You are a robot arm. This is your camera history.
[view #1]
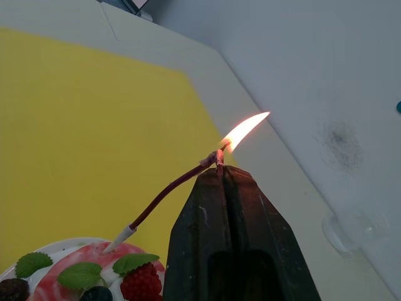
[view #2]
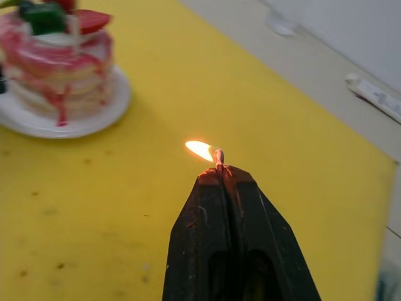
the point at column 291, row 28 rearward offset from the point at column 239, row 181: 432 mm
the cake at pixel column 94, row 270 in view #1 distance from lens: 124 mm
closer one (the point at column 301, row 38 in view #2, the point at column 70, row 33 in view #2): The point at column 70, row 33 in view #2
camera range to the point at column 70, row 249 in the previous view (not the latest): 162 mm
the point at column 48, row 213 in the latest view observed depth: 174 mm
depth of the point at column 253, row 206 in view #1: 69 mm
